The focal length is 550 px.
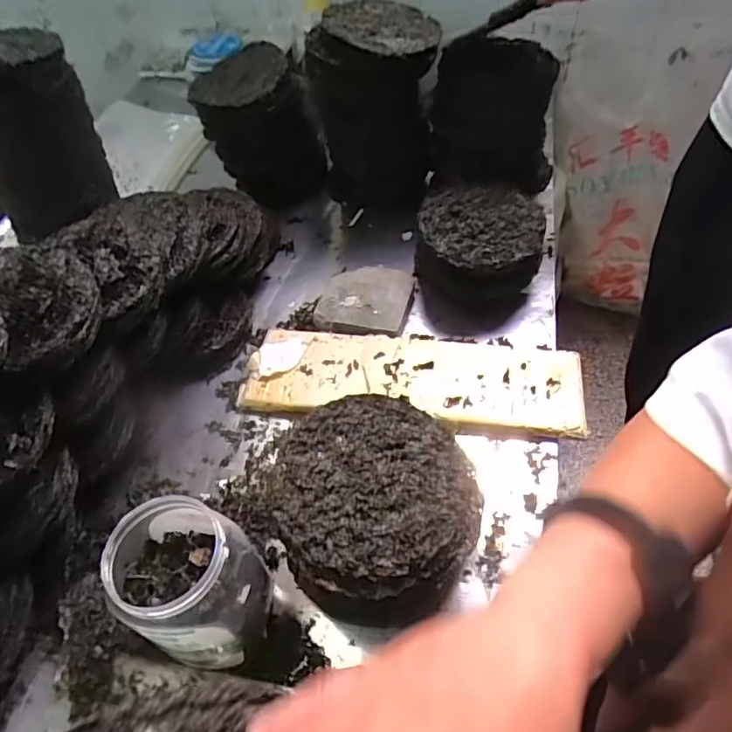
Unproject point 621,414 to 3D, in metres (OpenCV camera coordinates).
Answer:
(0.720, 0.137, 1.555)

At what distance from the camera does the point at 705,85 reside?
1355 mm

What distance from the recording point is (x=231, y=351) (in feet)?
2.967

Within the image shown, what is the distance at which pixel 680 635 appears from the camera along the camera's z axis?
0.912 feet

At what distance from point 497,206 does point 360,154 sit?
0.283 meters

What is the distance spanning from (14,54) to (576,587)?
102.1cm

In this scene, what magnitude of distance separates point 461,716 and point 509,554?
0.494 metres

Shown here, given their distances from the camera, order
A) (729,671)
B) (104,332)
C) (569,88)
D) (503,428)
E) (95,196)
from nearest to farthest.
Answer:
(729,671)
(104,332)
(503,428)
(95,196)
(569,88)

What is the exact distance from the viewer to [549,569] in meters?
0.281

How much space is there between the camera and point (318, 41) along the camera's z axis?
0.842 metres

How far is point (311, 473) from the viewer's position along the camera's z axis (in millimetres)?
577

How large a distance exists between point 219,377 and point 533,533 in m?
0.522

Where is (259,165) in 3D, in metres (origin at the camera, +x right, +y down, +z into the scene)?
(-0.206, -0.389, 1.069)

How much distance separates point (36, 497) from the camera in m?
0.626

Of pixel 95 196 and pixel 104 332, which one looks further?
pixel 95 196

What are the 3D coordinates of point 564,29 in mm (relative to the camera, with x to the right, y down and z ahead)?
(375, -635, 1040)

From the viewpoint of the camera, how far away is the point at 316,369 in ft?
2.833

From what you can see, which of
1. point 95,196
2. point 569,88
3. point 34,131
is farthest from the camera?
point 569,88

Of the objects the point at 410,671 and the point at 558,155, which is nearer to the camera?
the point at 410,671

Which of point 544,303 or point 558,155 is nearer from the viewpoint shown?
point 544,303

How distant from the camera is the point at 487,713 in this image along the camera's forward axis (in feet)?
0.741

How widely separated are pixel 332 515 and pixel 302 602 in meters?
0.201

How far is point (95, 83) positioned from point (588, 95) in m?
1.317
